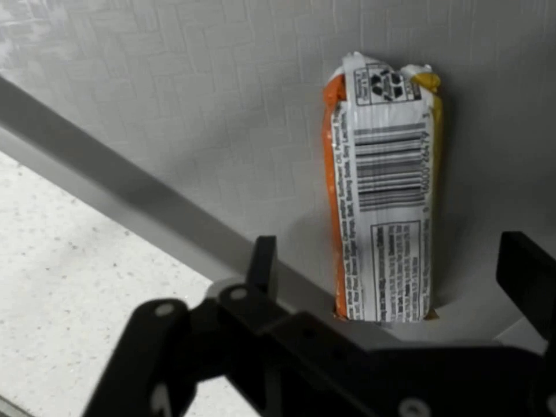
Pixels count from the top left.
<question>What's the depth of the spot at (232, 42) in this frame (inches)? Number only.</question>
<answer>6.3</answer>
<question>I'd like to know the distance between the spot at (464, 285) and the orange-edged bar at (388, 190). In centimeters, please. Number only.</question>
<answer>8.2</answer>
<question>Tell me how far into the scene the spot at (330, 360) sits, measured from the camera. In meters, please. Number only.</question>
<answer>0.081</answer>
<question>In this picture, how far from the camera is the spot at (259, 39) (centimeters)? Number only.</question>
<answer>15.8</answer>
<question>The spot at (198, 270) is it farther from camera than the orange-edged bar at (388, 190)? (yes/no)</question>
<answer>Yes</answer>
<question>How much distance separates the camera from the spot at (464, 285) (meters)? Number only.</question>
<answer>0.201</answer>
